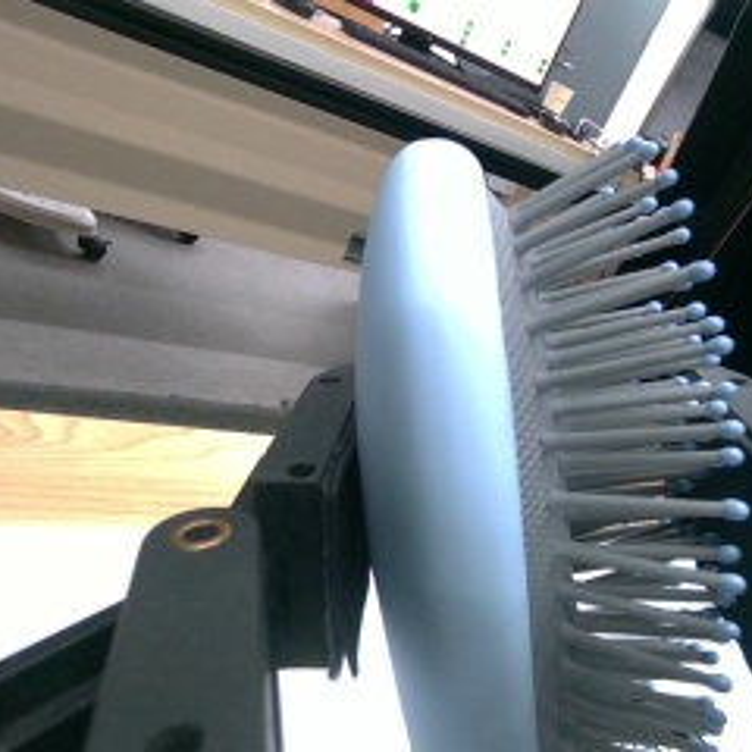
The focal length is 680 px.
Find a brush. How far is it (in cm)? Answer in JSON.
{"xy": [493, 581], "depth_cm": 7.2}
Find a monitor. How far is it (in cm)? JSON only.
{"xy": [506, 36], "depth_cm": 157.7}
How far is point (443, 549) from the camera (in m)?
0.072
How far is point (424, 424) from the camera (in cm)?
7.3
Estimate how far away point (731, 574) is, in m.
0.080
